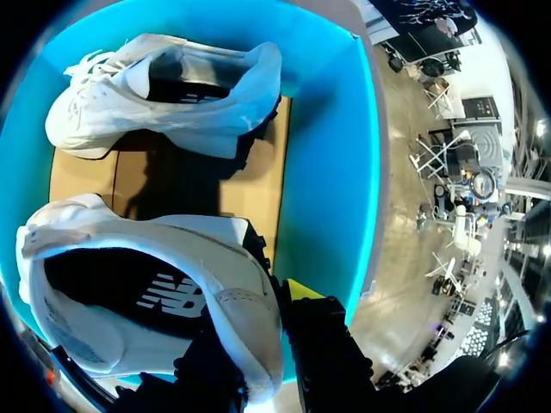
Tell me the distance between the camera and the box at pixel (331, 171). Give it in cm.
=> 13.9
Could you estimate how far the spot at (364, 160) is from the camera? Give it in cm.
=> 10.6
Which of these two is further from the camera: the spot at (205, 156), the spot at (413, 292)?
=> spot at (413, 292)
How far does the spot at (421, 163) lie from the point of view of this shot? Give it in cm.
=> 164.5
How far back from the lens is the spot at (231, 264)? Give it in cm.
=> 8.2
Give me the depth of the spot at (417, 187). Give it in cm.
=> 169.6
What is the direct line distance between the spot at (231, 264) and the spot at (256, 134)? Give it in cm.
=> 17.1
